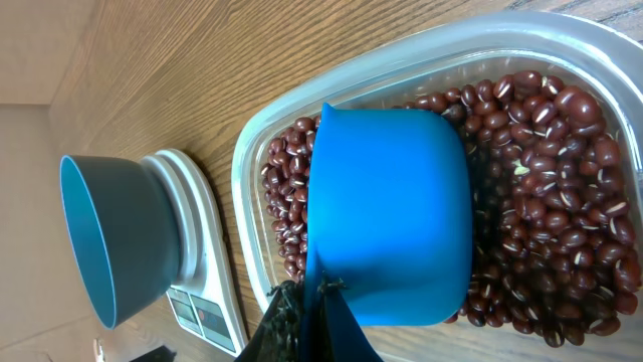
Operator: Scanning the photo from its left edge to its right, does the centre come after or before the white scale located at (202, 297)?
Robot: After.
Operator: To centre the white scale located at (202, 297) in the shot, which way should the camera pan, left or right?
Robot: Left.
Operator: Would the NumPy slice img[:, img.shape[1] // 2:] include the blue bowl located at (122, 222)?
Robot: No.
Operator: Which side of the image, left or right, is farther from the blue bowl located at (122, 222)?
Robot: Right.
